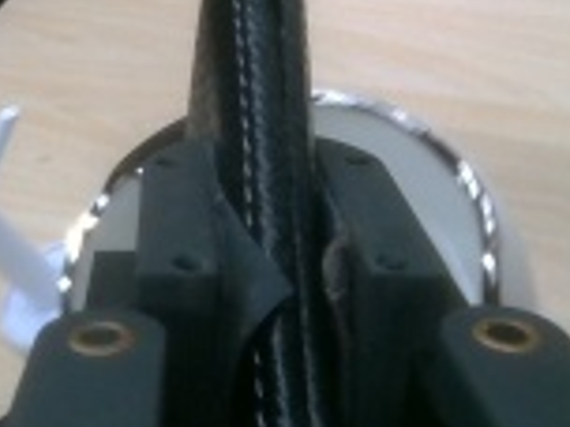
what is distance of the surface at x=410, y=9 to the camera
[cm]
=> 42cm.
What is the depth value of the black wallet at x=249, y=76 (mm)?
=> 112mm.
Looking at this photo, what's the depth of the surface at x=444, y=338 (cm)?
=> 7cm.
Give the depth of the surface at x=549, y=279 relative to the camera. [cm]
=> 31cm.
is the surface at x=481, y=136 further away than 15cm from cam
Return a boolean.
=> True
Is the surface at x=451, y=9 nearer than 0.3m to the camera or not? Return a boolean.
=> False
